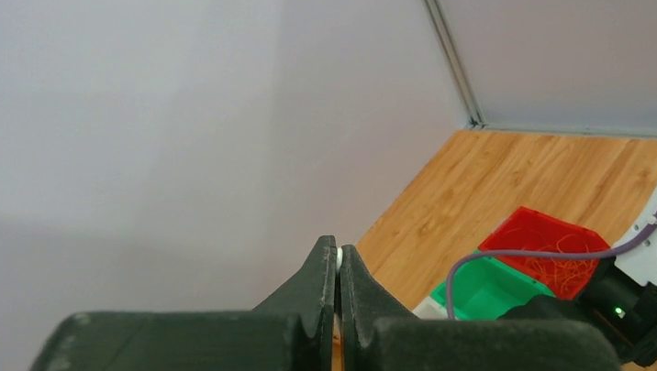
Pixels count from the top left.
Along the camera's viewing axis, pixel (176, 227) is 75 centimetres out.
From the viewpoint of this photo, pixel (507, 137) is 101 centimetres away.
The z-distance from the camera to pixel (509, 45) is 94 centimetres.
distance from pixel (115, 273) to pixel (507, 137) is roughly 93 centimetres
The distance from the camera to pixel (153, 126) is 70 centimetres.
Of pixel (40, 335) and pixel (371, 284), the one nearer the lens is pixel (371, 284).
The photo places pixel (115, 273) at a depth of 70 centimetres.
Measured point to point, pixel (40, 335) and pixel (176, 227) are 27 centimetres apart.
